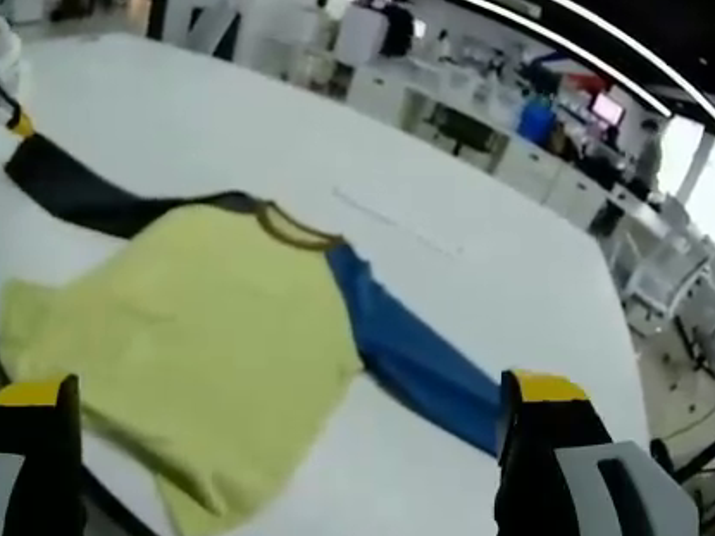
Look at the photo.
I'm wondering how far the spot at (x=114, y=417) is from the spot at (x=317, y=83). Measure in centimetres. Round it. Answer in JSON.
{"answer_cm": 375}
Let me know the depth of the spot at (x=455, y=131). Measure in centimetres. Round it. Answer in JSON.
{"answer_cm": 318}
Of the two, the spot at (x=557, y=385) and the spot at (x=236, y=95), which is closest to the camera? Answer in JSON.
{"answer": "spot at (x=557, y=385)"}
What's the distance to the spot at (x=355, y=186) from the camera position (centimetres)? Round it. Answer in JSON.
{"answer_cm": 71}
How much farther off is the spot at (x=317, y=83) than the spot at (x=114, y=417) (centimetres)? Round it. Answer in JSON.
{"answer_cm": 317}
Please determine how far apart the spot at (x=355, y=186) and the spot at (x=62, y=364) are. Measure in centimetres. Round it. Answer in JSON.
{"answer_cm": 59}
The spot at (x=62, y=364) — depth (centimetres)? Round it. Answer in JSON.
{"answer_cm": 24}
